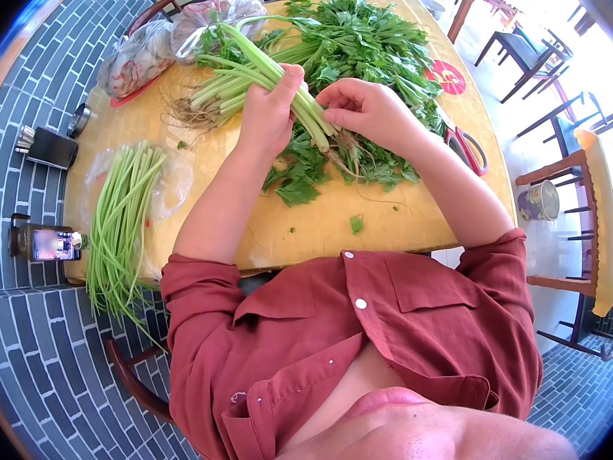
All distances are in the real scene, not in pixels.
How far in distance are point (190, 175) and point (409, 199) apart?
14.66 inches

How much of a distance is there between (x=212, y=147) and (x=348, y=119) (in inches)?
10.57

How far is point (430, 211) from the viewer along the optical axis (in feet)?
1.118

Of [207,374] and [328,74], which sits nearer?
[207,374]

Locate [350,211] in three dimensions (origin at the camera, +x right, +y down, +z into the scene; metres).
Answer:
(0.067, -0.027, 0.351)

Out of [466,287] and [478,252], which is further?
[478,252]

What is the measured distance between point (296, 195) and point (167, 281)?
220 mm

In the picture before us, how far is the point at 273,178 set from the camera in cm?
35.6

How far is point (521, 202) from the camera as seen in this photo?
893mm

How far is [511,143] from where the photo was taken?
3.005 feet

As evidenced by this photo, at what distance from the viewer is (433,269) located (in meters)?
0.263

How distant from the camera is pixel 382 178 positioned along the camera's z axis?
0.333 m

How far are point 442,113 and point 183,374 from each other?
0.526m

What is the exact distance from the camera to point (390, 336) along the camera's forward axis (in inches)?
7.66

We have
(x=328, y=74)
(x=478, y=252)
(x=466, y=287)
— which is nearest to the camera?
(x=466, y=287)

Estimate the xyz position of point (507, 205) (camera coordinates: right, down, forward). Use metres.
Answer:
(0.377, -0.049, 0.320)

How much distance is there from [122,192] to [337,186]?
0.411 metres

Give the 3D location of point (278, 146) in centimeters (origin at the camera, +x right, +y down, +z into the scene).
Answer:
(-3.4, -10.1, 27.2)

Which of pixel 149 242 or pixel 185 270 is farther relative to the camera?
pixel 149 242

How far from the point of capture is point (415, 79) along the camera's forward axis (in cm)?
30.5

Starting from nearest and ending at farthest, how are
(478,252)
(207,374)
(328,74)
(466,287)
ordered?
(207,374)
(466,287)
(478,252)
(328,74)

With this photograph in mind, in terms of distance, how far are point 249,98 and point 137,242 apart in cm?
33.8

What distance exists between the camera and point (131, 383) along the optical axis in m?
0.420
